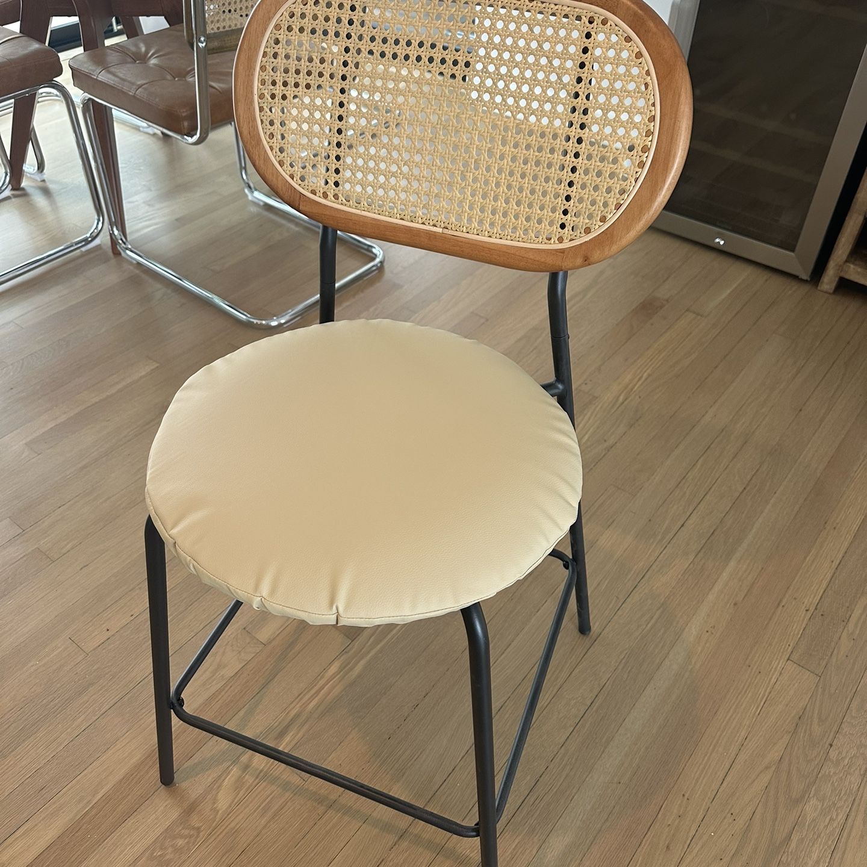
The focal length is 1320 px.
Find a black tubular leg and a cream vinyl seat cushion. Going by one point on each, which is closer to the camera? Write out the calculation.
Black tubular leg: pixel (569, 407), depth ≈ 150.1 cm
Cream vinyl seat cushion: pixel (362, 472), depth ≈ 127.6 cm
Compare the depths: 127.6 < 150.1
Closer to the camera: cream vinyl seat cushion
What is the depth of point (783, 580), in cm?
186.4
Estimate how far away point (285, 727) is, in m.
1.660
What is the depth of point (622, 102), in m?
1.323
